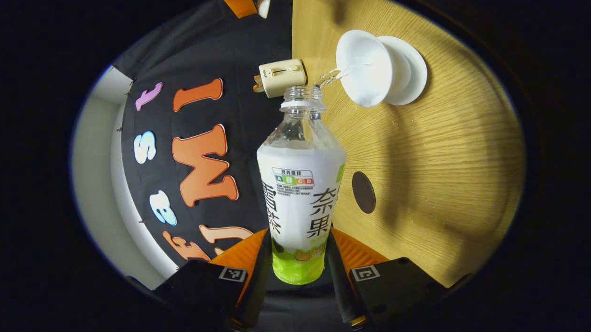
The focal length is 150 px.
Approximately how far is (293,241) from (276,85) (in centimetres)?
51.2

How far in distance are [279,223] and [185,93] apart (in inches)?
34.44

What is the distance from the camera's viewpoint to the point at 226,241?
582 millimetres

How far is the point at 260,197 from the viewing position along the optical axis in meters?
0.612

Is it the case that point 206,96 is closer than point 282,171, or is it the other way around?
point 282,171

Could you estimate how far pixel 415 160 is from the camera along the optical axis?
0.134 meters

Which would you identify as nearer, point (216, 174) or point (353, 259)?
point (353, 259)

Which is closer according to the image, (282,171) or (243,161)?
(282,171)

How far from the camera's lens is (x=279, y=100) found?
0.646 meters

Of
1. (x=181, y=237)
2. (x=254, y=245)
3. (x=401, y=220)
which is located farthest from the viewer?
(x=181, y=237)

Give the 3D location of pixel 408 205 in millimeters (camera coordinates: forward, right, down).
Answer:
(153, 151, 60)

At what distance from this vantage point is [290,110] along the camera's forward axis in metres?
0.091

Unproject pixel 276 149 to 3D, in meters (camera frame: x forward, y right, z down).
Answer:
(0.081, -0.010, -0.010)

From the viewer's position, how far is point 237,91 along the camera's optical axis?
60.4cm

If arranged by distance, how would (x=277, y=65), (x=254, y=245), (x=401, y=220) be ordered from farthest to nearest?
(x=277, y=65) > (x=401, y=220) > (x=254, y=245)

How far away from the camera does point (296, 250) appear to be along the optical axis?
10.0cm

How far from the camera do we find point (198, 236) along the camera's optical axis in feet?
1.884

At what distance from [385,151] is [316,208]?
16.7 cm

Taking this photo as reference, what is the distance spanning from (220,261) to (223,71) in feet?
2.678

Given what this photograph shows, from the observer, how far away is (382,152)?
0.201m

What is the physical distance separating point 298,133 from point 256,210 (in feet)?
1.953

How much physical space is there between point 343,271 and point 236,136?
25.65 inches

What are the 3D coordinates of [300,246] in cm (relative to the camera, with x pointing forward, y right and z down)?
(9.8, 0.4, 6.8)
